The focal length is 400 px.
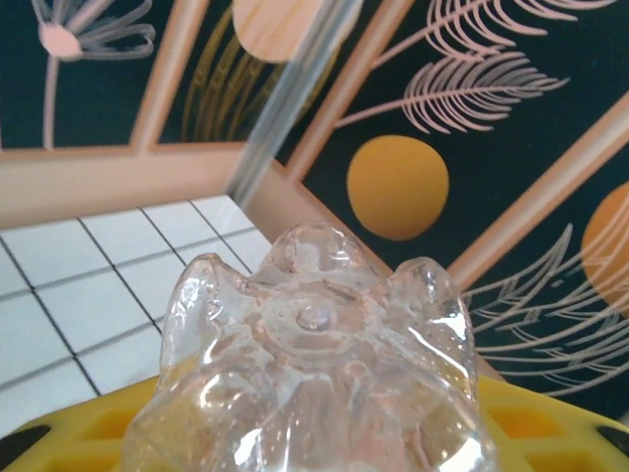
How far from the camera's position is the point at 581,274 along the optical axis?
551mm

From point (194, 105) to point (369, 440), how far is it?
61.4 cm

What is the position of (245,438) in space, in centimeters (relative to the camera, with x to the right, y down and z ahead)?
(-1.1, 3.2, 6.1)

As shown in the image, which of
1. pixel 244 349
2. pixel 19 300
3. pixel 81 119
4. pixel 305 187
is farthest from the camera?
pixel 305 187

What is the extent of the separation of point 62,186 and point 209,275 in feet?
1.790

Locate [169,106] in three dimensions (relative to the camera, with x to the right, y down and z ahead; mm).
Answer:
(-207, -185, 564)

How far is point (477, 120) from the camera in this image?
22.90 inches

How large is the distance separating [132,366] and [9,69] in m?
0.334

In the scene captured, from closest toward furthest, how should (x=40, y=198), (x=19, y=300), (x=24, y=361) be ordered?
(x=24, y=361) → (x=19, y=300) → (x=40, y=198)

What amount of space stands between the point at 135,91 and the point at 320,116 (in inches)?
12.74

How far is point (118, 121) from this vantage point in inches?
20.44

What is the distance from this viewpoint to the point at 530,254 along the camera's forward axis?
0.582m

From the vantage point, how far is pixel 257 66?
63.6 centimetres

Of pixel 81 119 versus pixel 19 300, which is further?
pixel 81 119

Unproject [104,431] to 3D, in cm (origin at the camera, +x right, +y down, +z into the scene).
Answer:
(-3.8, 3.6, 7.1)

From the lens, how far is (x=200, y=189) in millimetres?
756

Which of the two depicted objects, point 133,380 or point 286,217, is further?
point 286,217

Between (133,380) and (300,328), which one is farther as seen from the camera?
(133,380)

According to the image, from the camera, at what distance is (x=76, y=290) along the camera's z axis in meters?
0.486

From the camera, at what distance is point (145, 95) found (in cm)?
52.2

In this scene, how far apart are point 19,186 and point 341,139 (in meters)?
0.482

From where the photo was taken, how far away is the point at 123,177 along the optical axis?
1.960 feet

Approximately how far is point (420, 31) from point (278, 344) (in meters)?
0.639
